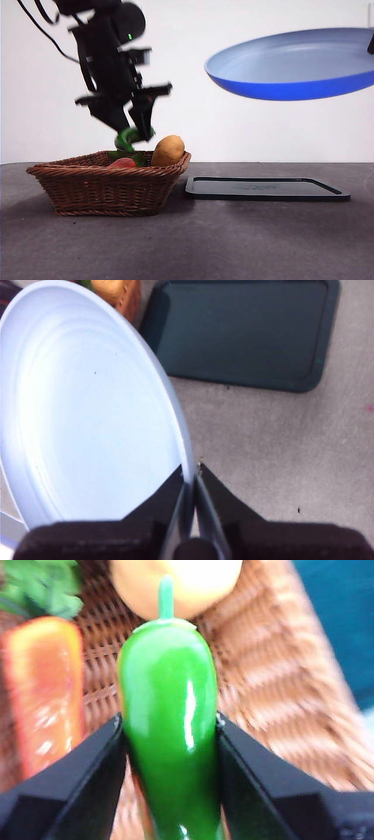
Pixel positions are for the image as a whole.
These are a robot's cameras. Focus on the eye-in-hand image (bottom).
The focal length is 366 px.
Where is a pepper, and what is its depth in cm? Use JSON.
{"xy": [170, 722], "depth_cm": 9.9}
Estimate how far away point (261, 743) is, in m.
0.103
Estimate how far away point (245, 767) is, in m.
0.091
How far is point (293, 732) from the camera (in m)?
0.192
